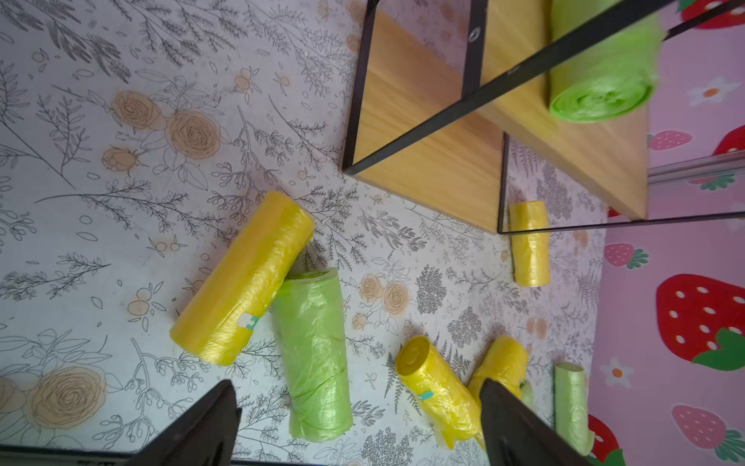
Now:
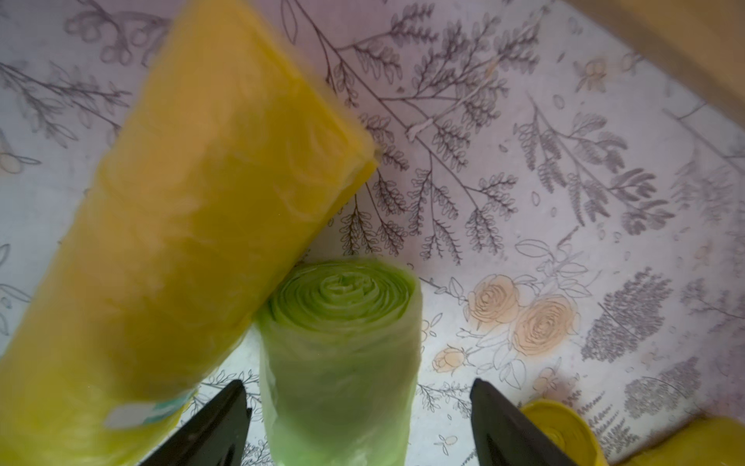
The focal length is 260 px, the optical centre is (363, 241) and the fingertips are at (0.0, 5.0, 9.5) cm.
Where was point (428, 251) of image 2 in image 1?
[338, 266]
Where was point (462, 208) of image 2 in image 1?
[347, 247]
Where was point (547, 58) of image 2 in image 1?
[361, 196]
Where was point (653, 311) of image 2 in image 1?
[439, 284]
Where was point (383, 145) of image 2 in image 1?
[314, 227]
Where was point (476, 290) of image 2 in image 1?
[361, 282]
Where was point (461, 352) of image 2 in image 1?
[363, 316]
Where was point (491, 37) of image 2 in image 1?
[342, 192]
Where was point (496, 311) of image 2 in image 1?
[373, 291]
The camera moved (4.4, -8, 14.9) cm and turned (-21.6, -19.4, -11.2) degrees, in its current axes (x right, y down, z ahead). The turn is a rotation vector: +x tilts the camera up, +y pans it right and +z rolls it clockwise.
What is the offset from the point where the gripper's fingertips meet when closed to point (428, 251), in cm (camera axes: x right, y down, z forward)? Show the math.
Same point in image 1: (338, 266)
Lens distortion: small
With the camera's turn undone = (338, 266) rotated by (21.6, 19.4, 11.2) degrees = (434, 168)
Disparity in y = 168 - 251 = -83 px
Pixels from centre = 168 - 241 = -73 px
Depth = (focal length * move down - pixels from centre * move ahead) / disparity = (260 * (-8) - (-73) * 14.9) / (-83) = (-2080 - (-1087.7)) / (-83) = -992.3 / (-83) = 12.0 cm
Right of the camera = (x - centre x) * depth / focal length = (428 - 363) * 12.0 / 260 = 3.0 cm
Down from the camera = (y - centre y) * depth / focal length = (251 - 241) * 12.0 / 260 = 0.5 cm
From the fingertips = (right, down, depth) - fingertips = (3.0, 0.5, 12.0) - (0.0, 5.0, 9.5) = (3.0, -4.5, 2.5) cm
Is that point where the fingertips would close? no
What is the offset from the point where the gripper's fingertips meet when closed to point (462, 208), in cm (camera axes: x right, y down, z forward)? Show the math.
Same point in image 1: (347, 247)
Lens distortion: small
With the camera's turn undone = (347, 247) rotated by (21.6, 19.4, 11.2) degrees = (449, 149)
Disparity in y = 149 - 208 = -59 px
Pixels from centre = 149 - 241 = -92 px
Depth = (focal length * move down - pixels from centre * move ahead) / disparity = (260 * (-8) - (-92) * 14.9) / (-59) = (-2080 - (-1370.8)) / (-59) = -709.2 / (-59) = 12.0 cm
Right of the camera = (x - centre x) * depth / focal length = (462 - 363) * 12.0 / 260 = 4.6 cm
Down from the camera = (y - centre y) * depth / focal length = (208 - 241) * 12.0 / 260 = -1.5 cm
From the fingertips = (right, down, depth) - fingertips = (4.6, -1.5, 12.0) - (0.0, 5.0, 9.5) = (4.6, -6.5, 2.5) cm
Is that point where the fingertips would close? no
